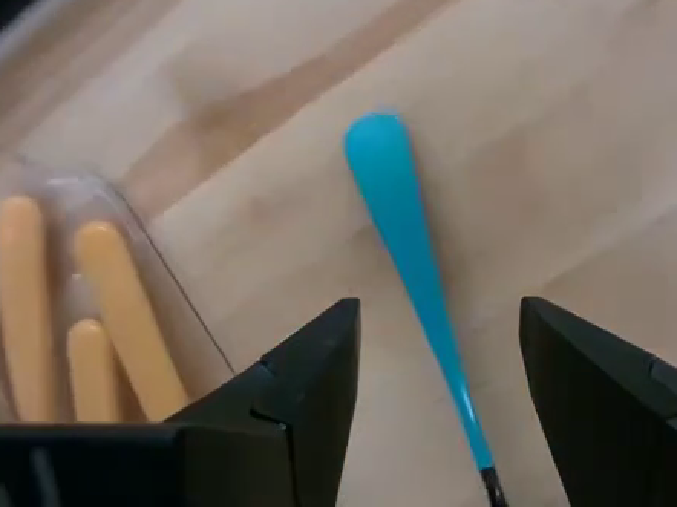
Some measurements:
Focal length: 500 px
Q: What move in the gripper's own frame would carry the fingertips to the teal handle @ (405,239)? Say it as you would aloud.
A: Left by one centimetre; up by zero centimetres; forward by five centimetres.
